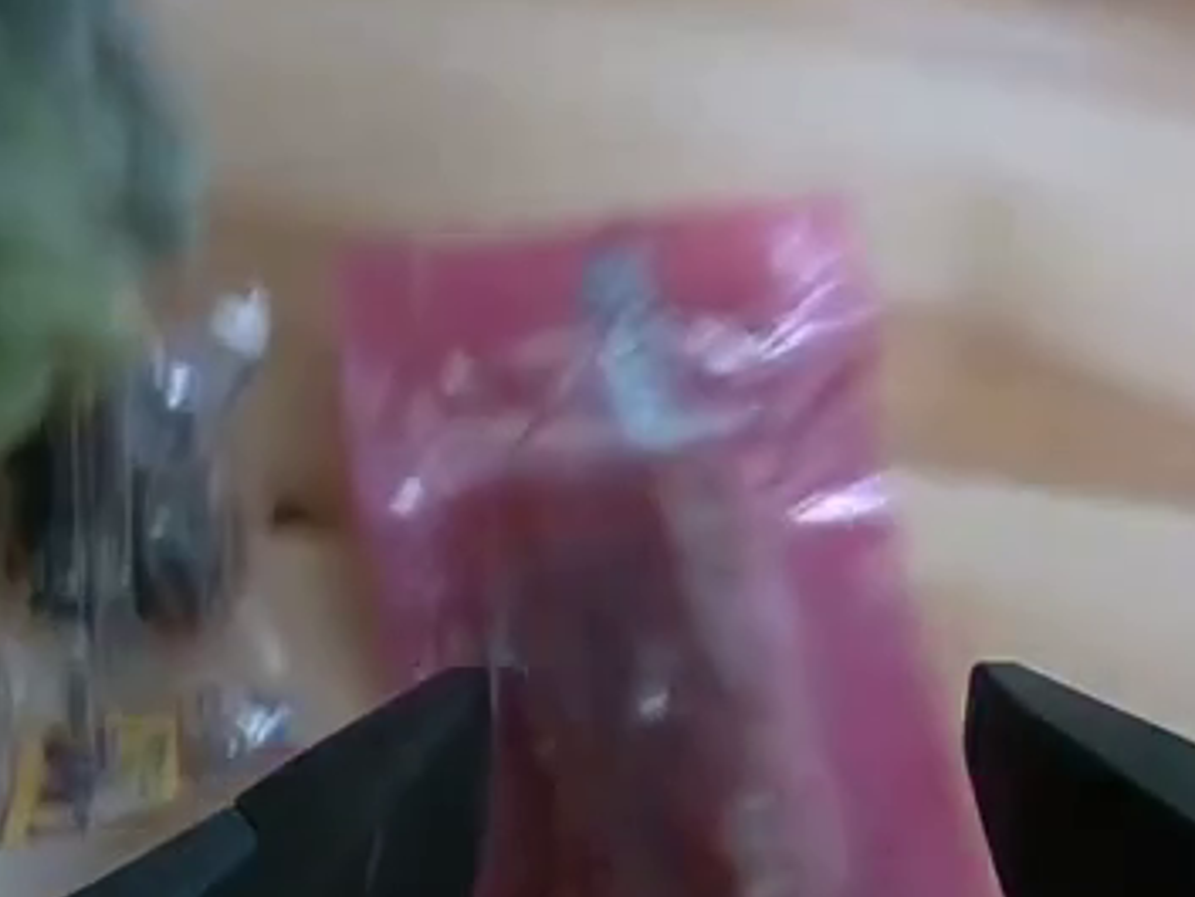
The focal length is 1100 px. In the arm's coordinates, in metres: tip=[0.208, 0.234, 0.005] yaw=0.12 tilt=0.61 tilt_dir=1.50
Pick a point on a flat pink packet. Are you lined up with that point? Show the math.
Flat pink packet: at (644, 600)
Where the gripper would land if it went straight down: (718, 727)
Offset right in the picture ≈ -0.008 m
Offset up in the picture ≈ 0.014 m
Picture right, in the arm's axes = (cos(yaw), sin(yaw)) = (cos(0.12), sin(0.12)) = (0.993, 0.120)
Picture up, in the arm's axes = (-sin(yaw), cos(yaw)) = (-0.120, 0.993)
Move = offset right × picture right + offset up × picture up = -0.008 × (0.993, 0.120) + 0.014 × (-0.120, 0.993) = (-0.010, 0.013) m
Goal = tip + move = (0.208, 0.234) + (-0.010, 0.013) = (0.198, 0.247) m
Length of the move = √((-0.010)² + 0.013²) = 0.016 m
Lined up (within 0.02 m)? 0.016 < 0.02, so yes
